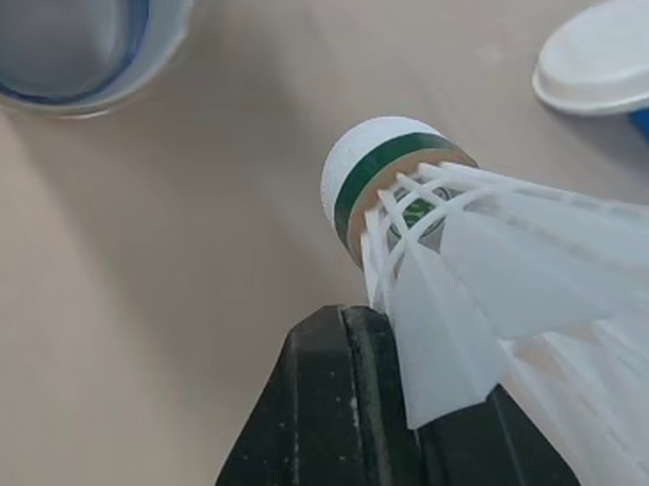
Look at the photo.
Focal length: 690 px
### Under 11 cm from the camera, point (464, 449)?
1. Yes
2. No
1.

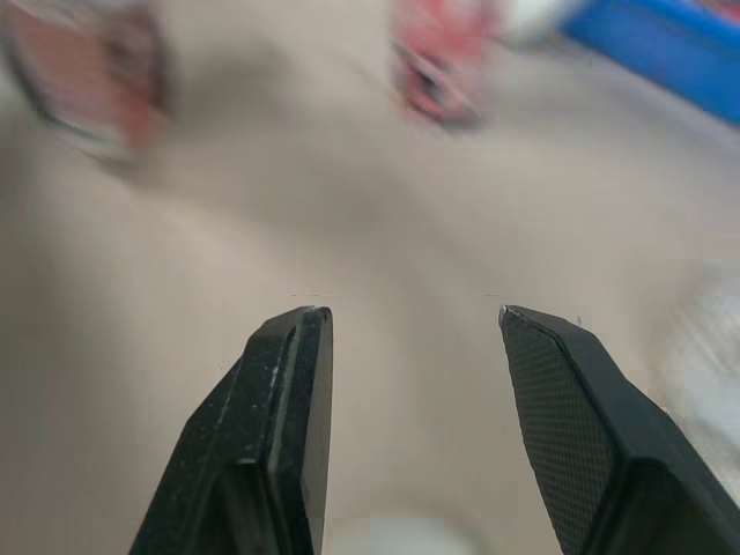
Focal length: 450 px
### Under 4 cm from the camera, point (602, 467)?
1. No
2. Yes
1.

